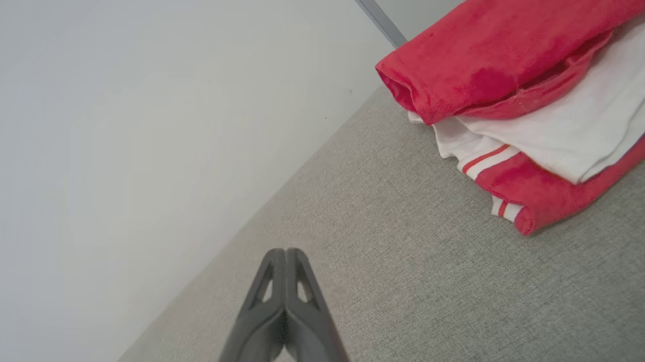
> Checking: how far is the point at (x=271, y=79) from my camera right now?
59.8 cm
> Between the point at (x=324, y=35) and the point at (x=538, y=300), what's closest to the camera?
The point at (x=538, y=300)
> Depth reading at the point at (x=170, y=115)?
58.0 cm
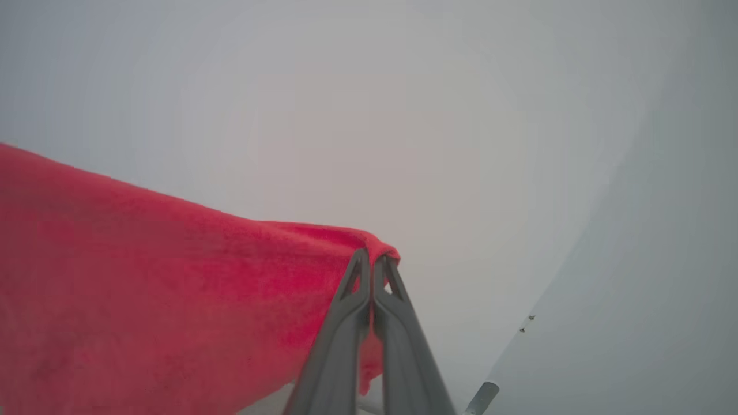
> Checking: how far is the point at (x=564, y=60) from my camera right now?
36.5 cm
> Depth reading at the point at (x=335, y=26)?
39.7 cm
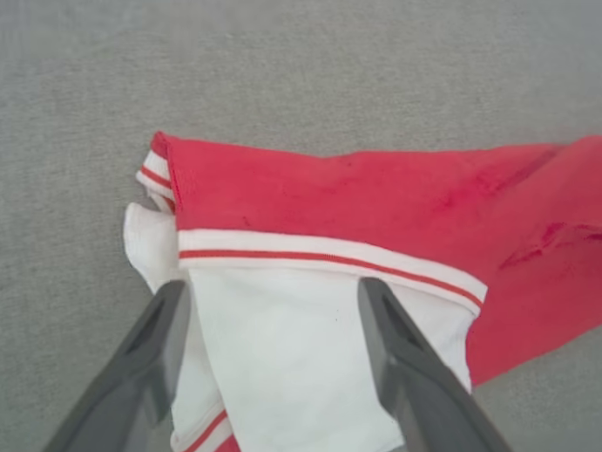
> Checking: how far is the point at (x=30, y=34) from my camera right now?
23.7 cm
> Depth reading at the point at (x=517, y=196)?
25.4 cm
